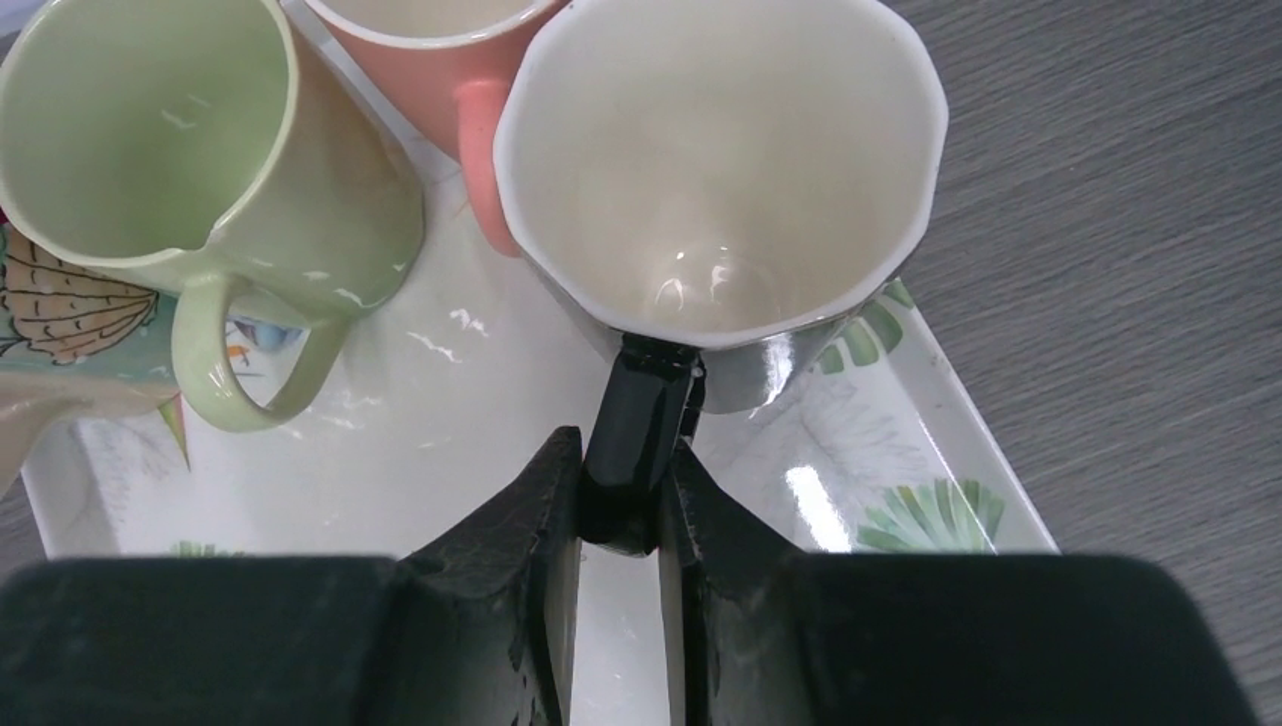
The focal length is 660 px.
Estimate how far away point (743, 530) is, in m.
0.090
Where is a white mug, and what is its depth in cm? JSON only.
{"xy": [718, 142], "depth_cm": 15.0}
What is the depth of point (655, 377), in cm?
12.0
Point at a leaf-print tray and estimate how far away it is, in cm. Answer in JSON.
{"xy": [865, 462], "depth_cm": 22.2}
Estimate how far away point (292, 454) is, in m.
0.243
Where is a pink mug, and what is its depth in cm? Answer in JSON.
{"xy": [439, 49], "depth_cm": 14.3}
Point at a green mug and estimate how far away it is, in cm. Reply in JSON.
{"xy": [206, 177], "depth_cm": 22.6}
